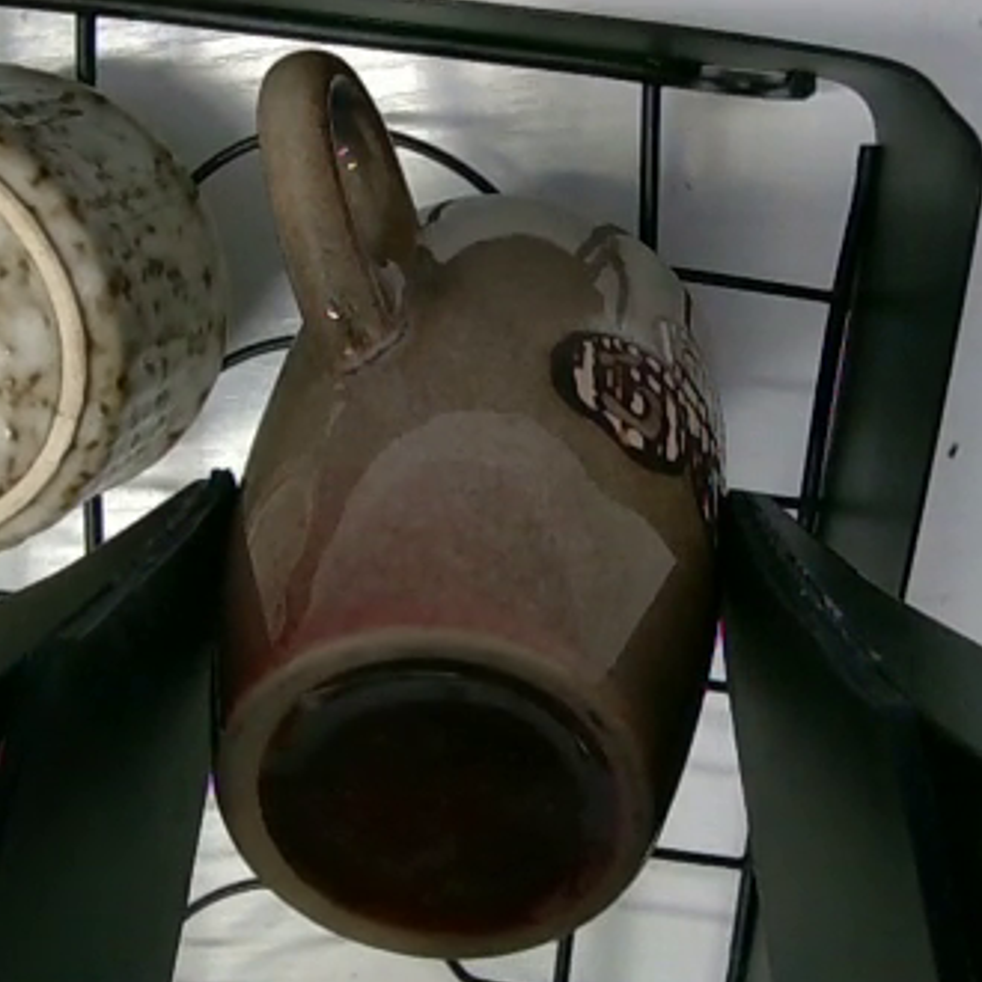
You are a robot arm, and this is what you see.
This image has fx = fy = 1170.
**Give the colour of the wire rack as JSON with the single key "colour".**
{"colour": "black"}

**Is the brown mug at (462,635)'s width under 10 centimetres? (Y/N)**
Y

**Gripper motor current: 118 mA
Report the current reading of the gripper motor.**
118 mA

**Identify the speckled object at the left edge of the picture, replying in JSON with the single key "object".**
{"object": "upturned ceramic cup or bowl"}

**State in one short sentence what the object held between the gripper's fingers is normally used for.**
It is normally used for drinking hot drinks such as coffee or tea.

